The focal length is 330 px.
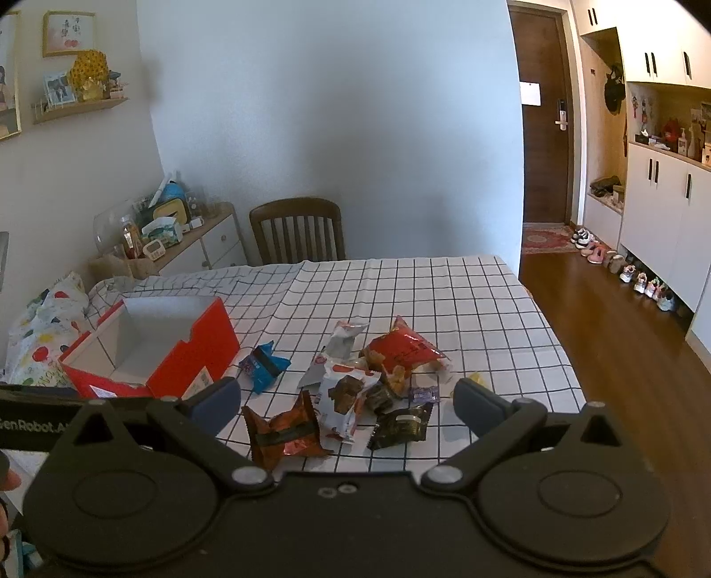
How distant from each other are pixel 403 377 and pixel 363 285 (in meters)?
0.301

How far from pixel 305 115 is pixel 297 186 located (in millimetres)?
314

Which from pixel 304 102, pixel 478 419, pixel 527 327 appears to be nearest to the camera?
pixel 478 419

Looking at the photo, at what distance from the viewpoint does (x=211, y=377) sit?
47.3 cm

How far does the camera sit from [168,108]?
1177 millimetres

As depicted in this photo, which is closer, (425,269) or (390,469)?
(390,469)

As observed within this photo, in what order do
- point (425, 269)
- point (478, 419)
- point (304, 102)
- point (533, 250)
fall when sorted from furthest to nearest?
point (533, 250), point (304, 102), point (425, 269), point (478, 419)

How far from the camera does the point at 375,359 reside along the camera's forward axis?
1.402 feet

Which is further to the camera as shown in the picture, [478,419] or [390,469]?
[390,469]

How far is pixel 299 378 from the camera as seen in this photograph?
0.479 meters

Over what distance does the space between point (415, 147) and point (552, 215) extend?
7.410 feet

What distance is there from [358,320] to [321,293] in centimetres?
13.2

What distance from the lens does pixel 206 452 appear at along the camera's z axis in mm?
61

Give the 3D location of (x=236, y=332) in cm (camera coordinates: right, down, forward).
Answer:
(-21.2, 5.9, 60.1)

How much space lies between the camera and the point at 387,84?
3.476 feet

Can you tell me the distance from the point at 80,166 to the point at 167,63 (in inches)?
25.21

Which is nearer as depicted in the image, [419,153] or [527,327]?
[527,327]

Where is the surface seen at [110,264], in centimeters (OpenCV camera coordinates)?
(-73.3, -11.5, 82.6)

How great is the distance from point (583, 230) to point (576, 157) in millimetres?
689

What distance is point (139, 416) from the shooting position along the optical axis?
0.242 ft

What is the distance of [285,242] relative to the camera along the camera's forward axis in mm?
1461

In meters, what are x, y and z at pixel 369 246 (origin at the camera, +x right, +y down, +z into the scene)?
(0.092, -0.241, 1.447)

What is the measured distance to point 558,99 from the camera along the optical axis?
81.38 inches
